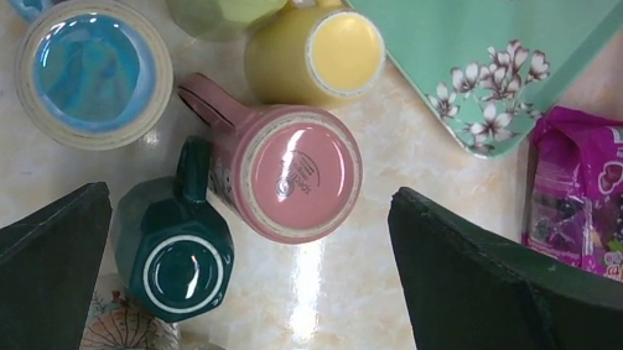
<question>Would a rightward swipe starting at the purple pouch, as seen by the camera, head toward the mug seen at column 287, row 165?</question>
<answer>No</answer>
<question>If you traced a finger across the picture starting from its right side, would it hit the purple pouch after the mug?</question>
<answer>No</answer>
